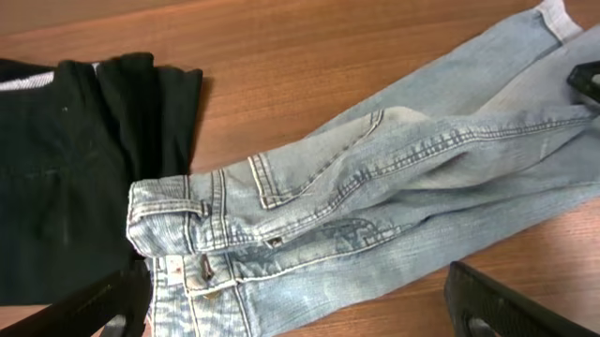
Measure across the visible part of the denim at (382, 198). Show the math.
Actual size: about 17.4 cm
Edges: (344, 112), (418, 277)
Size in the image = sqrt((418 - 344)^2 + (277 - 112)^2) = 181 px
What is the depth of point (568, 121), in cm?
26.2
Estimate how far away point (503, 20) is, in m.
0.323
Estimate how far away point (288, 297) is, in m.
0.256
